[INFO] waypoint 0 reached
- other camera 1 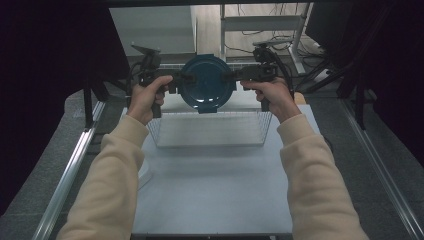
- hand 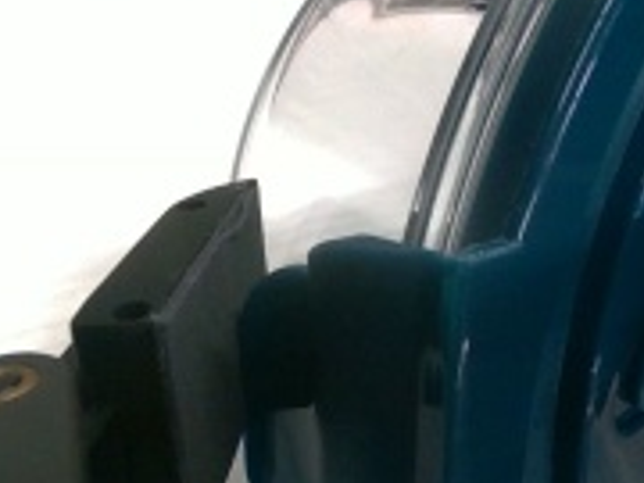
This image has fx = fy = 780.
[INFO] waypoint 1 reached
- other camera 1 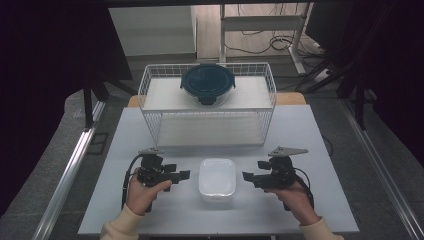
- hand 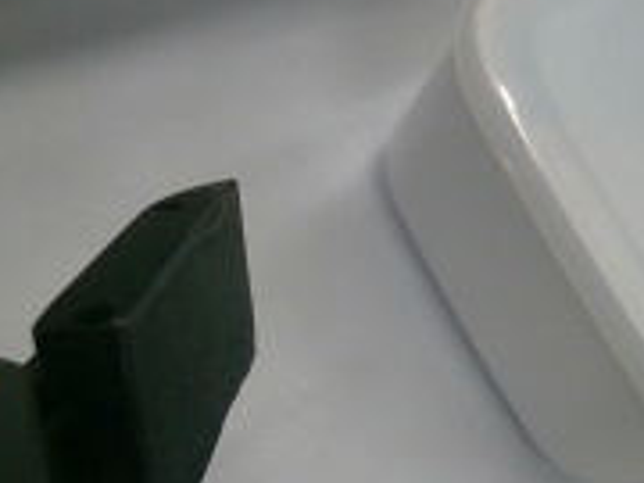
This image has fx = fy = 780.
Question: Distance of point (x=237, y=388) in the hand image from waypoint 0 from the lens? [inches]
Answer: Point (x=237, y=388) in the hand image from waypoint 0 lies at roughly 3.7 in from the camera.

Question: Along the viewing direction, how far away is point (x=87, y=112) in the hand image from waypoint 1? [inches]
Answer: The distance from the camera to point (x=87, y=112) in the hand image from waypoint 1 is 7.8 in.

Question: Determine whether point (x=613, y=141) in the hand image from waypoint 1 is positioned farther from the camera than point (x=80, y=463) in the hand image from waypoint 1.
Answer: yes

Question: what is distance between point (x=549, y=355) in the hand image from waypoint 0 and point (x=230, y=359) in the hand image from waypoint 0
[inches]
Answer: The distance separating point (x=549, y=355) in the hand image from waypoint 0 and point (x=230, y=359) in the hand image from waypoint 0 is roughly 1.4 in.

